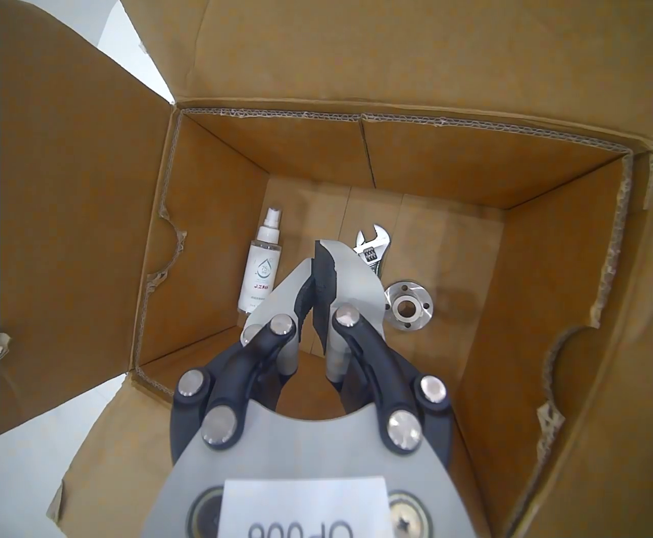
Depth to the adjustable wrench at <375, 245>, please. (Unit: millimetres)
Approx. 285 mm
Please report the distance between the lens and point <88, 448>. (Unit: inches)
Approx. 6.9 in
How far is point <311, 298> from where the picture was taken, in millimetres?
Approx. 116 mm
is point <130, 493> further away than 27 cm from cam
No
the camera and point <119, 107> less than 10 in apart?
Yes
